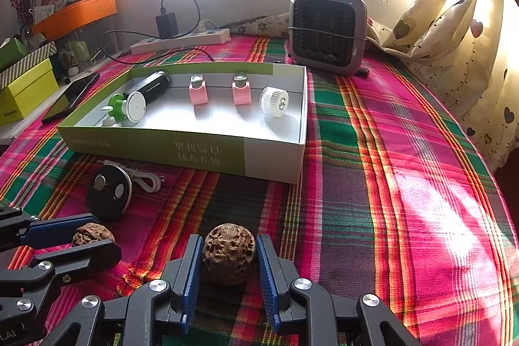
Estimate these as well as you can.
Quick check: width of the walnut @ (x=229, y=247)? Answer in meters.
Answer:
0.025 m.
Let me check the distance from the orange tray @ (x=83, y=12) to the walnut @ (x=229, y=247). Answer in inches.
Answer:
26.5 in.
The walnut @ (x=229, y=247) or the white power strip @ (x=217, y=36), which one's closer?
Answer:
The walnut.
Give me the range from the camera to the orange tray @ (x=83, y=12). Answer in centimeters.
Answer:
38.2 cm.
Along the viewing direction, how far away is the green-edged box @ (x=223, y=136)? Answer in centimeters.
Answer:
14.1 cm.
